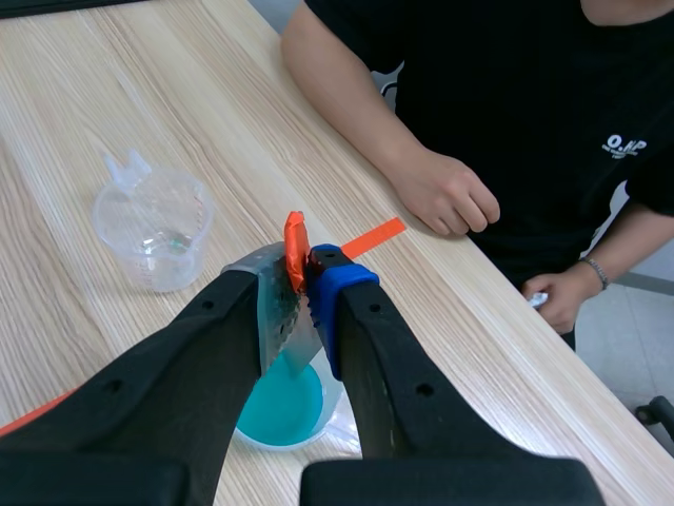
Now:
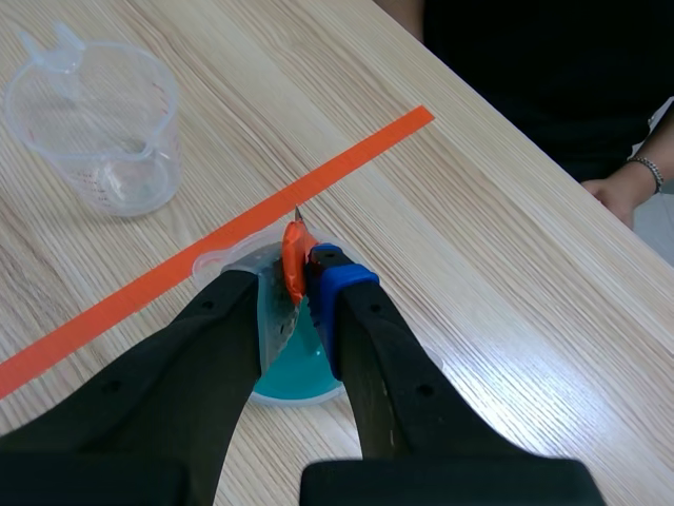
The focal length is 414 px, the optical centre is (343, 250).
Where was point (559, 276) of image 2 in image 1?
[493, 365]
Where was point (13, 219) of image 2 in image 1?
[71, 285]
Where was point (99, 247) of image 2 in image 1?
[135, 313]
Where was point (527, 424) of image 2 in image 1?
hidden
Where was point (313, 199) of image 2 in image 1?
hidden
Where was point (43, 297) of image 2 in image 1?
[88, 350]
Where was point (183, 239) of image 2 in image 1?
hidden
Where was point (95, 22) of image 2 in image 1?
[149, 132]
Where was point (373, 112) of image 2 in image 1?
[357, 220]
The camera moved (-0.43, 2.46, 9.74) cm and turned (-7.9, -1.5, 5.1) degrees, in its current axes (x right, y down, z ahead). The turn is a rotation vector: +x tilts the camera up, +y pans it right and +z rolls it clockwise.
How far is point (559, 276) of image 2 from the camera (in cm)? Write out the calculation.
Match in image 1: (493, 365)
Lens distortion: small
Without the rotation = (493, 365) rotated by (7.9, 1.5, -5.1) degrees = (508, 292)
Disparity in x = 508 - 559 = -51 px
Pixels from centre = 508 - 343 = 165 px
Depth = (focal length * move right - pixels from centre * move ahead) / disparity = (414 * (-0.43) - 165 * 9.74) / (-51) = (-178.02 - 1607.1) / (-51) = -1785.12 / (-51) = 35.0 cm
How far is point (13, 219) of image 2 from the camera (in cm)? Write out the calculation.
Match in image 1: (71, 285)
Lens distortion: too large to triangulate
Estimated depth ~ 29.5 cm
